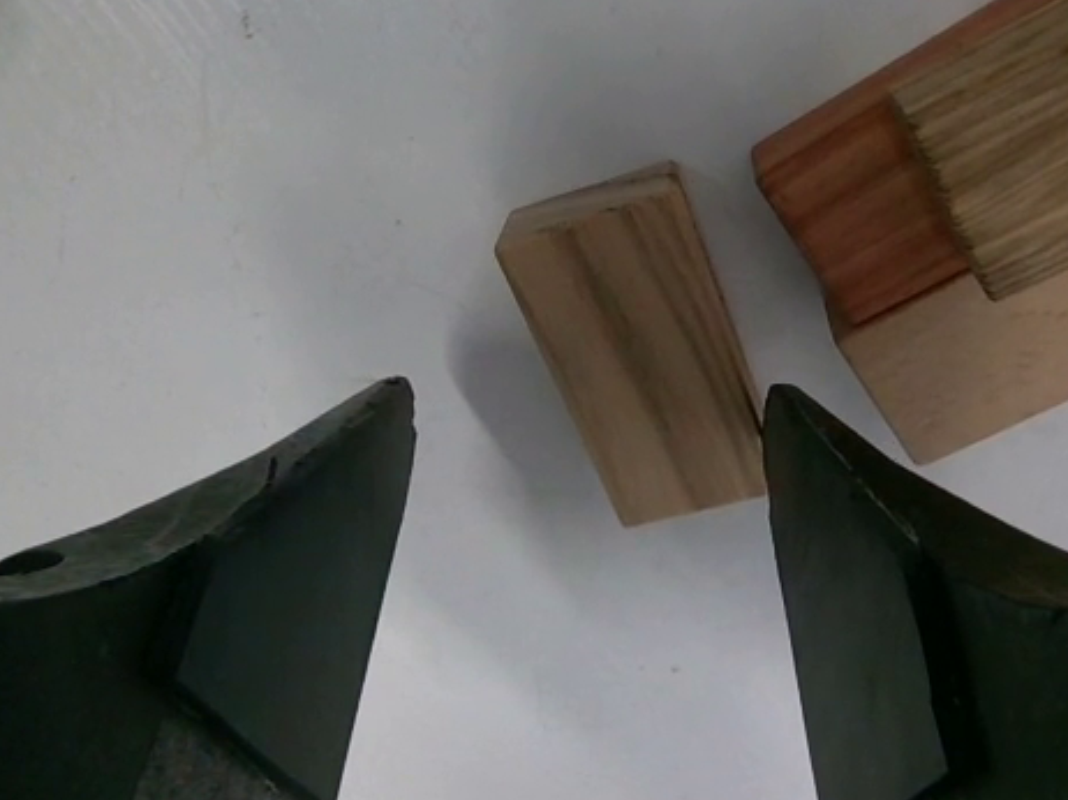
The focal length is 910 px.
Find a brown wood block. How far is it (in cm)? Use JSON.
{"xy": [606, 264], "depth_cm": 13.5}
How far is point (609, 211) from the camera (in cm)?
13.2
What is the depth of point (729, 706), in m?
0.204
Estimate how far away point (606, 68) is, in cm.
13.9
